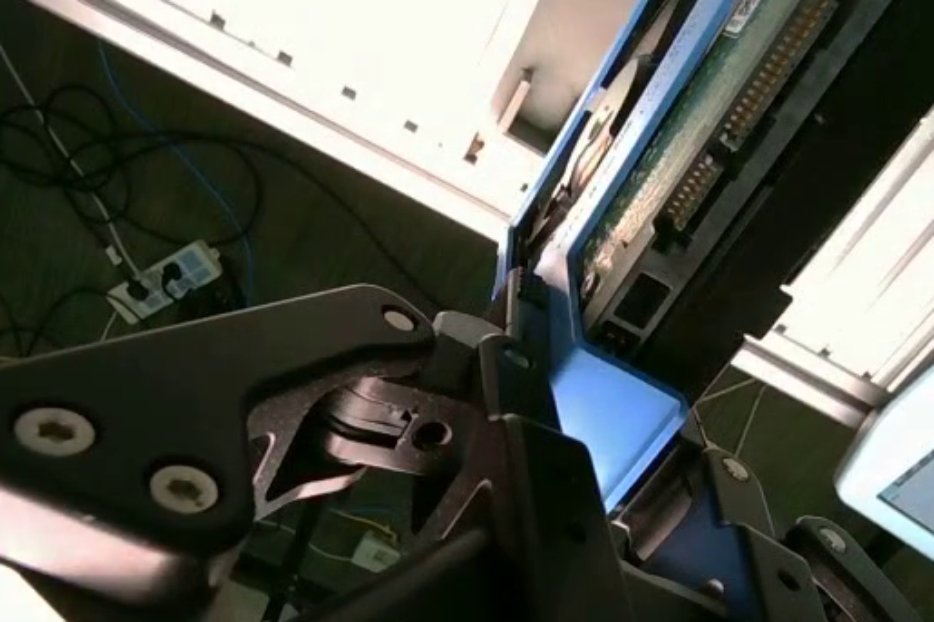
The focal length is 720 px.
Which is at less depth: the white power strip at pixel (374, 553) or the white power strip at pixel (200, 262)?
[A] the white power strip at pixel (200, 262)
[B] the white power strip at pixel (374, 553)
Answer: A
